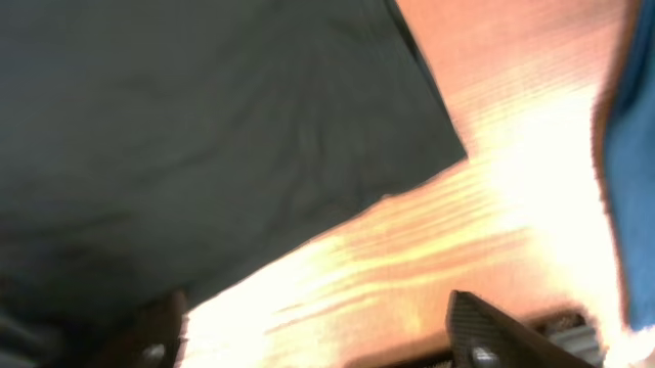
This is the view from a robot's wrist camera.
The gripper should point straight at the cloth at pixel (x=630, y=128). How far must it move in each in-plane direction? Report lengths in millimetres. No need to be exact.
Answer: You point straight at the cloth at pixel (x=630, y=128) after moving 219 mm to the right and 9 mm up.
Estimate depth: the cloth at pixel (x=630, y=128). Report lengths in millimetres. No need to be exact.
Answer: From the lens, the cloth at pixel (x=630, y=128) is about 236 mm away.
